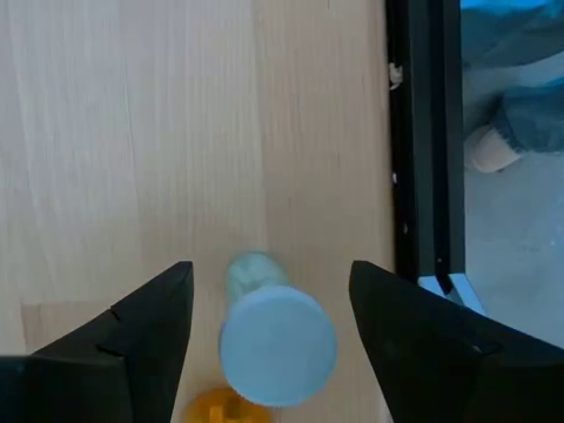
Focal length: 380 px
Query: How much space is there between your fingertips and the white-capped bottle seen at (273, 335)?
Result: 2.8 cm
